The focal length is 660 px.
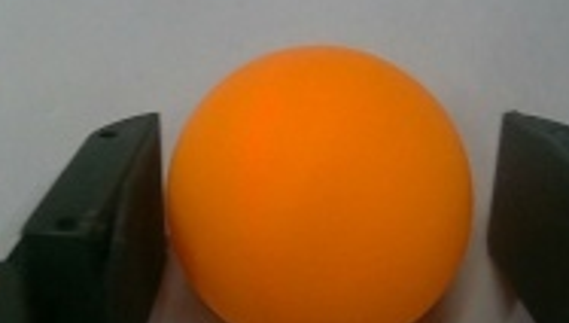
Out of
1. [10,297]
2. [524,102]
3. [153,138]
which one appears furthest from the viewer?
[524,102]

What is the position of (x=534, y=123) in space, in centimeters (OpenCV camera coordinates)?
(3.3, -0.5, 8.9)

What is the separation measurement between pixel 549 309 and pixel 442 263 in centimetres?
1.4

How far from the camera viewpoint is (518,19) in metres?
0.129

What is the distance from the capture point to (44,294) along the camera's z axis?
6.6cm

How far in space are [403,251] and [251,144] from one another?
21mm

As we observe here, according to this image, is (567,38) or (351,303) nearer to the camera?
(351,303)

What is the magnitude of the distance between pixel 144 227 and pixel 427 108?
3.7 centimetres

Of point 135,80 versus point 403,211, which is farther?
point 135,80

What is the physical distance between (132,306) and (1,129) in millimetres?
56

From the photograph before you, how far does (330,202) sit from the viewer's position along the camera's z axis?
74mm

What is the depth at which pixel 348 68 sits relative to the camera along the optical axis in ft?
0.241

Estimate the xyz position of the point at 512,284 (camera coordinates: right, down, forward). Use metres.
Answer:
(0.034, 0.019, 0.101)

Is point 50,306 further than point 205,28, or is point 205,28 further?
point 205,28

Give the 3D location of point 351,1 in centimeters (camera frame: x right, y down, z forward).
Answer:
(1.3, -3.2, 13.1)

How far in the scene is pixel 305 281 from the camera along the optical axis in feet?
0.246

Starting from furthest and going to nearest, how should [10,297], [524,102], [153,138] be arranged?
[524,102]
[153,138]
[10,297]

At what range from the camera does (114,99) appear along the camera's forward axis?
0.391 ft

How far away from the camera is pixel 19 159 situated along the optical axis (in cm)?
11.3

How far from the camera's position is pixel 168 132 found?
117 mm

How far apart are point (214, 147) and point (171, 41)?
0.060 metres

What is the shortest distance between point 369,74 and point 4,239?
6.8 cm

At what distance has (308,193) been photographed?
0.074 metres
